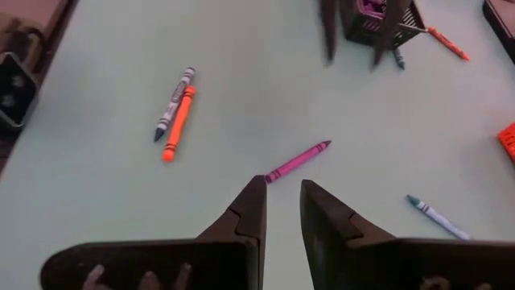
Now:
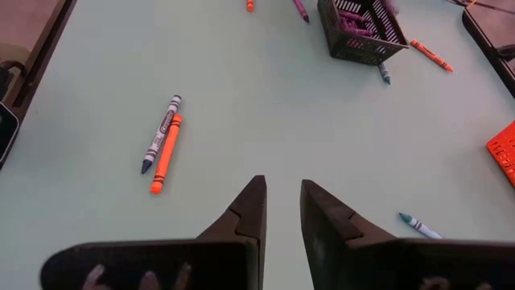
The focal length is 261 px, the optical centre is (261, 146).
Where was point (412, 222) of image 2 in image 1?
[420, 205]
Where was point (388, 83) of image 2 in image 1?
[402, 69]
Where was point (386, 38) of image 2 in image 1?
[404, 22]
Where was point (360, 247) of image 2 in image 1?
on the gripper
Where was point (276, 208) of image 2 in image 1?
[285, 183]
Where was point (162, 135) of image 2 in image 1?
[173, 105]
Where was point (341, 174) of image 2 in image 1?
[351, 155]
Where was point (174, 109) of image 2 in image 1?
[186, 80]
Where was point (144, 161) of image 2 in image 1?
[157, 129]
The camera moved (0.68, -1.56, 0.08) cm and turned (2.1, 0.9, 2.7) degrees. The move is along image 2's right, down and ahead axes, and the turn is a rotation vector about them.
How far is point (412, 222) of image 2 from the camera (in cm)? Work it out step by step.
In image 1: (420, 205)
Lens distortion: small
Corrected for the turn = (420, 205) rotated by (-2.1, -0.9, -2.7) degrees = (419, 207)
Shift in y = 207 − 222 = -15 px
Pixels from centre = 207 − 146 = 61 px
Depth = (focal length × move down − pixels from centre × move ahead) ÷ shift = (261 × (-1.56) − 61 × 0.08) ÷ (-15) = (-407.16 − 4.88) ÷ (-15) = -412.04 ÷ (-15) = 27.5 cm
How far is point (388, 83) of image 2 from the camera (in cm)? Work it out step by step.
In image 1: (402, 69)
Lens distortion: small
Corrected for the turn = (402, 69) rotated by (-2.1, -0.9, -2.7) degrees = (392, 74)
Shift in y = 74 − 83 = -9 px, too small to triangulate
Estimated depth ≈ 40.1 cm
